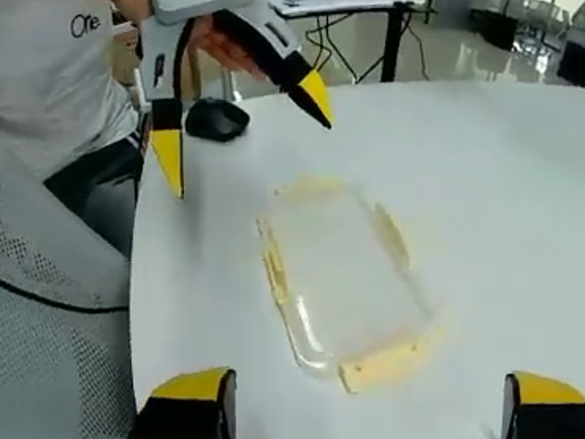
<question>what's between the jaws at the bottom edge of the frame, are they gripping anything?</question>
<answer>nothing, they're open and empty</answer>
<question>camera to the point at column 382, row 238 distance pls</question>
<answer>~290 millimetres</answer>
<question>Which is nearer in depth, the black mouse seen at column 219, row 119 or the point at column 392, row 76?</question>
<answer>the black mouse seen at column 219, row 119</answer>
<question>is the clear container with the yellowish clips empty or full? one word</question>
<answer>empty</answer>
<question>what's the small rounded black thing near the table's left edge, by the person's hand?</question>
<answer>a computer mouse</answer>
